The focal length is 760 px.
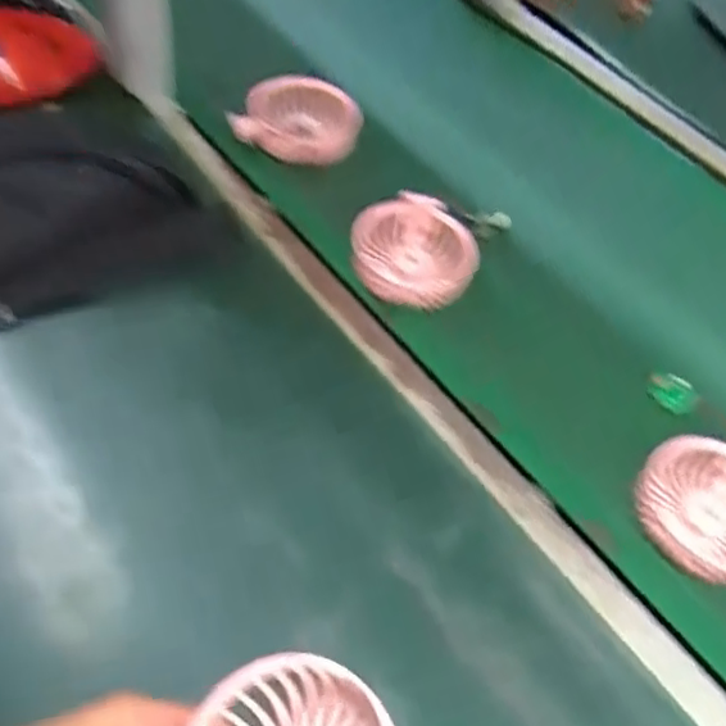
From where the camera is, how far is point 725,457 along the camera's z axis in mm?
499

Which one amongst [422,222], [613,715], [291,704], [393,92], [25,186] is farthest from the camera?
[393,92]

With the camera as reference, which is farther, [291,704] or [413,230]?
[413,230]

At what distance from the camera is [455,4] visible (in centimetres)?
89.3

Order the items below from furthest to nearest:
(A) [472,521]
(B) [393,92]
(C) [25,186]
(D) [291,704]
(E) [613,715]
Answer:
1. (B) [393,92]
2. (C) [25,186]
3. (A) [472,521]
4. (E) [613,715]
5. (D) [291,704]

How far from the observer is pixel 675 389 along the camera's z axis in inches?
21.56

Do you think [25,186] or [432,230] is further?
[432,230]

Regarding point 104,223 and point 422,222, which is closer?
point 104,223

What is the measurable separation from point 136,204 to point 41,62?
25.0cm

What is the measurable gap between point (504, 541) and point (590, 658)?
78mm

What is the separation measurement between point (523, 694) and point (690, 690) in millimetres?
102

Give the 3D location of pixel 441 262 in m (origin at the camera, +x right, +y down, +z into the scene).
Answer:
(0.059, -0.076, 0.570)

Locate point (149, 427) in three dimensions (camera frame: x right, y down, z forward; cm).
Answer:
(-13.9, 4.2, 49.1)

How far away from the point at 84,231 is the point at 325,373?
0.659 feet

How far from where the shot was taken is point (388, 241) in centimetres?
61.1

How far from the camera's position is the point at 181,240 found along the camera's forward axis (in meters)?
0.535

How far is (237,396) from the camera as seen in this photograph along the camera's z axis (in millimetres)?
494

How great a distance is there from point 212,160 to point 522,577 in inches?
16.53

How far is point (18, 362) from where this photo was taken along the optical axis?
501 mm

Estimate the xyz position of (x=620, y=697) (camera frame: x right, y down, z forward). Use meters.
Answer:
(0.139, 0.181, 0.410)

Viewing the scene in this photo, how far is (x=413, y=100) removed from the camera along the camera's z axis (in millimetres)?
1140

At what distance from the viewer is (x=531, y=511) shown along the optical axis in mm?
487

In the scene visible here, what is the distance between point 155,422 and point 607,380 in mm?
330
